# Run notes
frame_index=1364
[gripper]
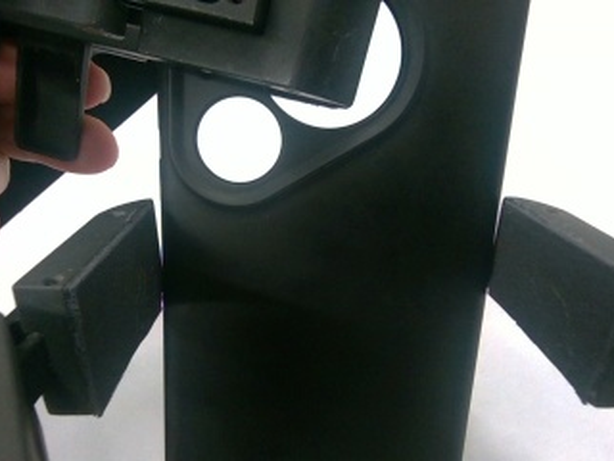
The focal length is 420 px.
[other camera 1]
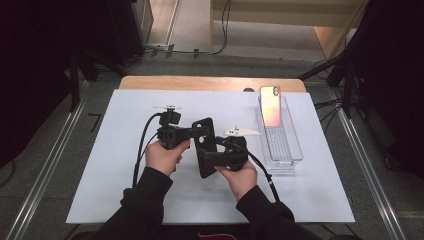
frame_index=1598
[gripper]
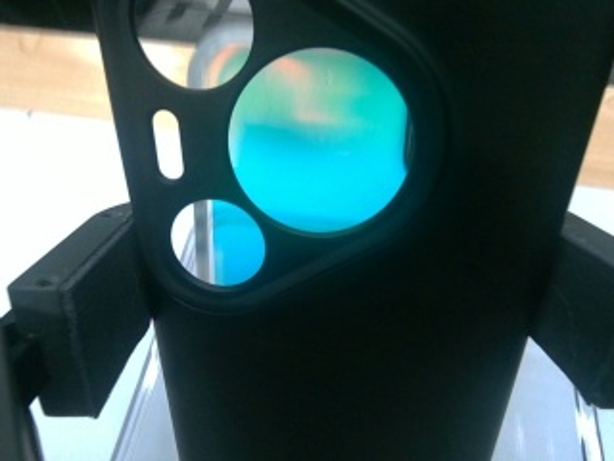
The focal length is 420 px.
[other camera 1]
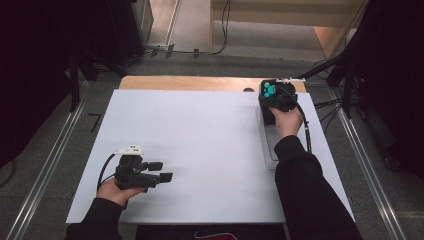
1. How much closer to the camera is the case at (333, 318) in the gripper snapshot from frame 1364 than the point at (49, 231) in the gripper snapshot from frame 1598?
0.117 meters
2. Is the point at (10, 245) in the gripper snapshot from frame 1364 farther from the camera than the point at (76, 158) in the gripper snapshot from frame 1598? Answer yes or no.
yes
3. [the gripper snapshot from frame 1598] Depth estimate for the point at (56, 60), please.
about 0.304 meters
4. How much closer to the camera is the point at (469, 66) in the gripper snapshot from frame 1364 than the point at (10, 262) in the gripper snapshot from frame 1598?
0.112 meters
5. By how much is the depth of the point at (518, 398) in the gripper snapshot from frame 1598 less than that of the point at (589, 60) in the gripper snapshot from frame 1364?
0.094 meters
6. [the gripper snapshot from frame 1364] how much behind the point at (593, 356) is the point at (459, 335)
about 0.021 meters
